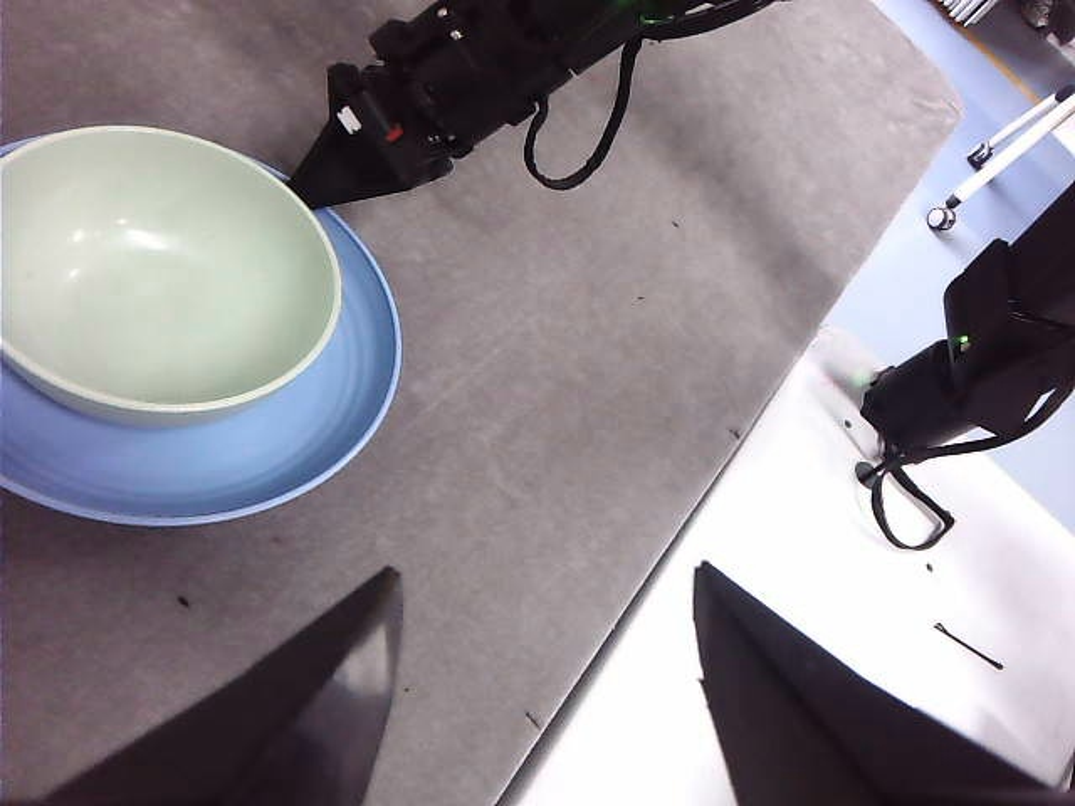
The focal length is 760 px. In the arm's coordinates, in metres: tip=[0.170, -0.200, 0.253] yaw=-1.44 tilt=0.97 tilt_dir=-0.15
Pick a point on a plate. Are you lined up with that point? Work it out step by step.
Plate: pixel (220, 479)
Going straight down, the gripper lands at: (341, 765)
Offset right in the image ≈ -0.067 m
Offset up in the image ≈ 0.098 m
Image right, in the arm's axes = (cos(yaw), sin(yaw)) = (cos(-1.44), sin(-1.44)) = (0.130, -0.991)
Image up, in the arm's axes = (-sin(yaw), cos(yaw)) = (0.991, 0.130)
Move = offset right × image right + offset up × image up = -0.067 × (0.130, -0.991) + 0.098 × (0.991, 0.130) = (0.088, 0.079) m
Goal = tip + move = (0.170, -0.200) + (0.088, 0.079) = (0.258, -0.121) m
Distance to move = √(0.088² + 0.079²) = 0.118 m
Lined up (within 0.02 m)? 0.118 ≥ 0.02, so no
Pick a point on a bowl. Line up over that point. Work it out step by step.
Bowl: pixel (153, 271)
Going straight down, the gripper lands at: (341, 765)
Offset right in the image ≈ -0.113 m
Offset up in the image ≈ 0.186 m
Image right, in the arm's axes = (cos(yaw), sin(yaw)) = (cos(-1.44), sin(-1.44)) = (0.130, -0.991)
Image up, in the arm's axes = (-sin(yaw), cos(yaw)) = (0.991, 0.130)
Move = offset right × image right + offset up × image up = -0.113 × (0.130, -0.991) + 0.186 × (0.991, 0.130) = (0.170, 0.136) m
Goal = tip + move = (0.170, -0.200) + (0.170, 0.136) = (0.340, -0.064) m
Distance to move = √(0.170² + 0.136²) = 0.218 m
Lined up before moving (within 0.02 m)? 0.218 ≥ 0.02, so no
